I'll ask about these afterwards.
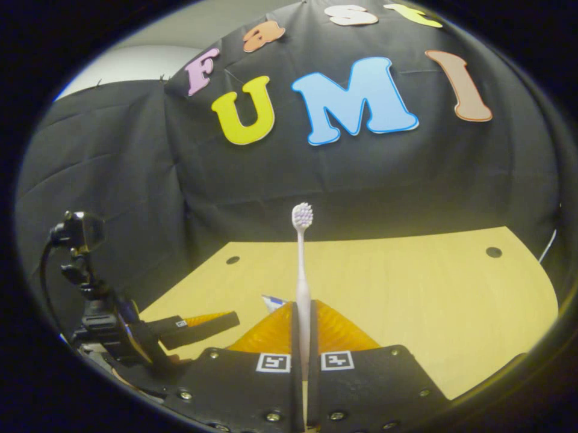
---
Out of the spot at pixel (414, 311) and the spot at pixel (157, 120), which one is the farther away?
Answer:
The spot at pixel (157, 120).
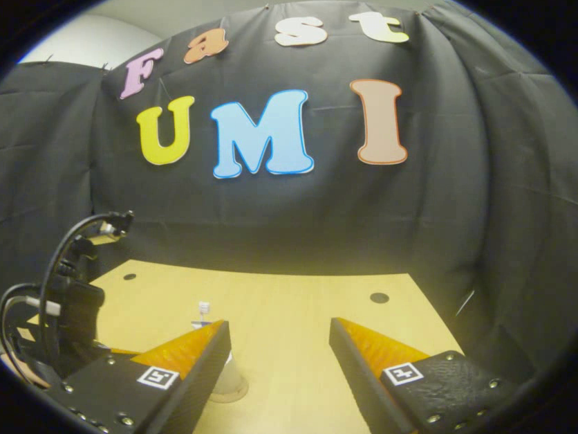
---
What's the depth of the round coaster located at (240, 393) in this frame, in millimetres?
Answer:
222 mm.
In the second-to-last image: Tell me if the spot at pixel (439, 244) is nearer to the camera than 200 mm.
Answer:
No.
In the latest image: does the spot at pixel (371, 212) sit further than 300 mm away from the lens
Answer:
Yes.
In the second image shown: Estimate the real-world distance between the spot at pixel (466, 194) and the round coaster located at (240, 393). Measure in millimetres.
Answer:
797 mm.
